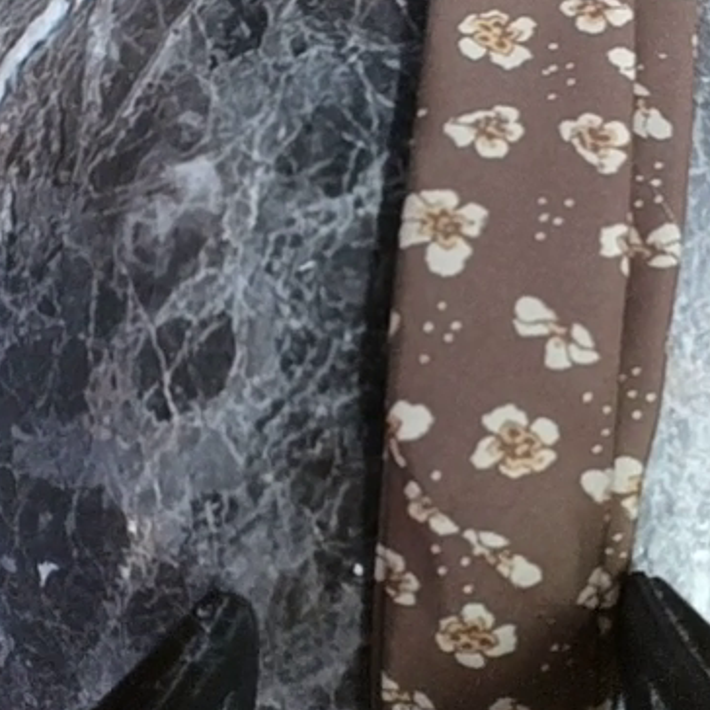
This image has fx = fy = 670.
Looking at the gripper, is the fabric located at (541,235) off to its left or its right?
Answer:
Right.
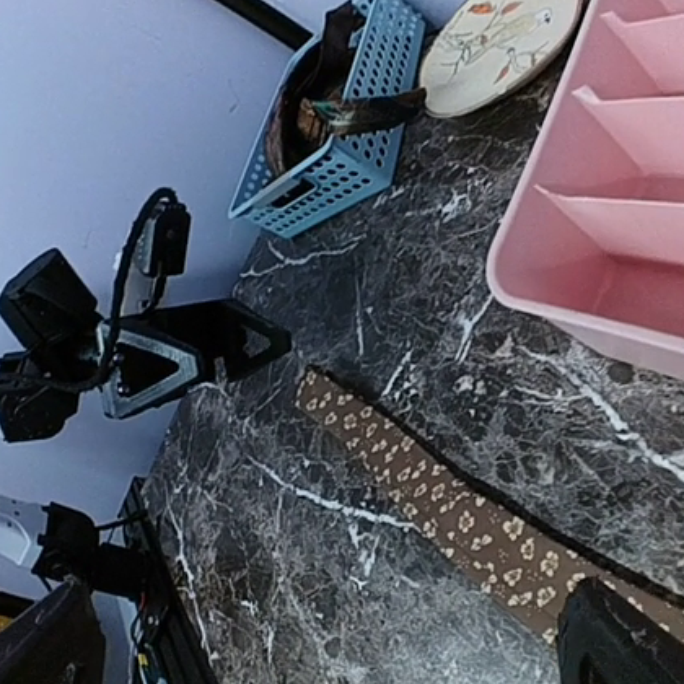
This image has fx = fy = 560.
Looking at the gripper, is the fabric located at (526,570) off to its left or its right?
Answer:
Right.
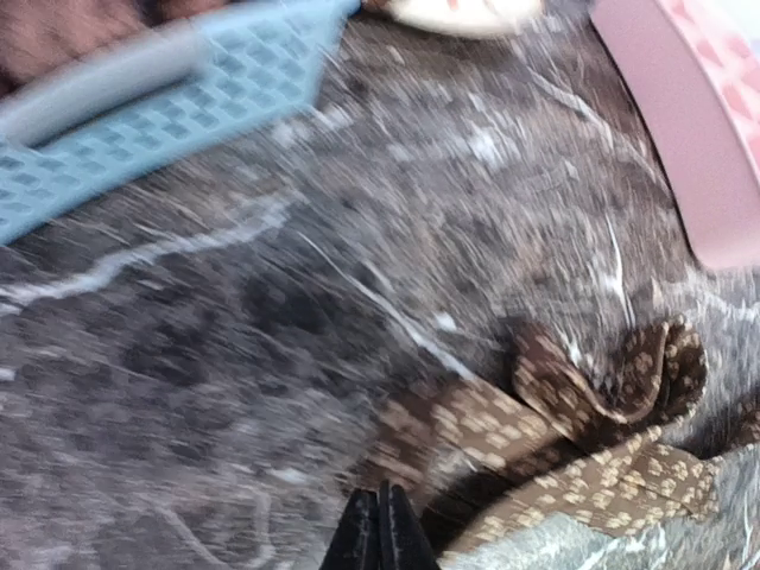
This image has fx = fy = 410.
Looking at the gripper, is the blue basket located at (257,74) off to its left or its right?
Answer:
Left.
